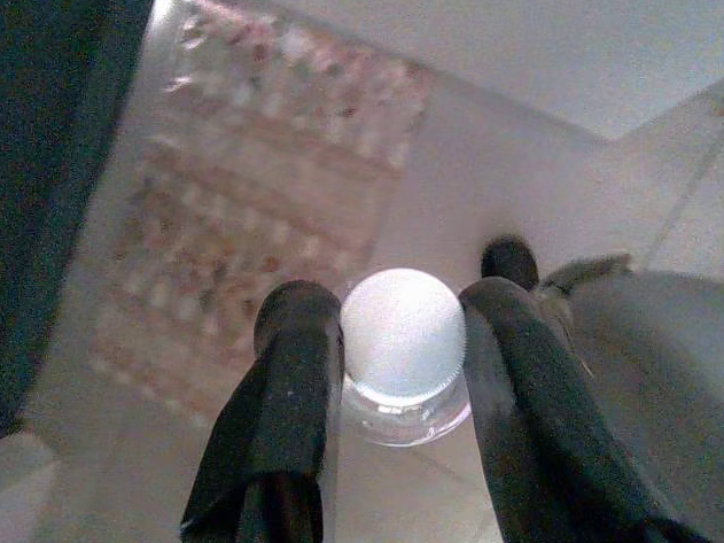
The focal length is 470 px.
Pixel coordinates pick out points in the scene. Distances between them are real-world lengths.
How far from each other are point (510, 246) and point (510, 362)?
1.846 feet

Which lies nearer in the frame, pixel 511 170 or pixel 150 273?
pixel 511 170

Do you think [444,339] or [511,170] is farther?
[511,170]

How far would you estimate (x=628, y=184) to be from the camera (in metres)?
0.577

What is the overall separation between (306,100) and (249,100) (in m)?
0.088

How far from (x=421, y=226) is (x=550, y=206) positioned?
0.168 metres

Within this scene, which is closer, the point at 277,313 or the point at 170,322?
the point at 277,313

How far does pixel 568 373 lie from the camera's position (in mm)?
64

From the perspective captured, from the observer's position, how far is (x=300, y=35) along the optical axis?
65.5cm

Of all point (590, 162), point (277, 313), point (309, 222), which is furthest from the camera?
point (309, 222)

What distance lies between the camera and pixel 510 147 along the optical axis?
0.604m

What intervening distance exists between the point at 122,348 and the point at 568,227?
0.723 metres

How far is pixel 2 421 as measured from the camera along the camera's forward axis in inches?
34.10

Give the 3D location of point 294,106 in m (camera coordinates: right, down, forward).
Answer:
(-0.096, -0.237, 0.671)

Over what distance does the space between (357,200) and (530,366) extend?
61.2cm

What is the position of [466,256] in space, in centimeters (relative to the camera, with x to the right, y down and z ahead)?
(14.3, -2.1, 63.7)

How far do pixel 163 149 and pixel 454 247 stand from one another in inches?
18.48

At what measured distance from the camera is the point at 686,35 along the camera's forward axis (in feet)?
1.010

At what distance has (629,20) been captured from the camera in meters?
0.317

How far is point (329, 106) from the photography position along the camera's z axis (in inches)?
25.94

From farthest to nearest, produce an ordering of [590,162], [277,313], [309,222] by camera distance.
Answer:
[309,222]
[590,162]
[277,313]

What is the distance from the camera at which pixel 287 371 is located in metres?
0.067

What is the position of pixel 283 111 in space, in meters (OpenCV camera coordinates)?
(-0.111, -0.230, 0.676)
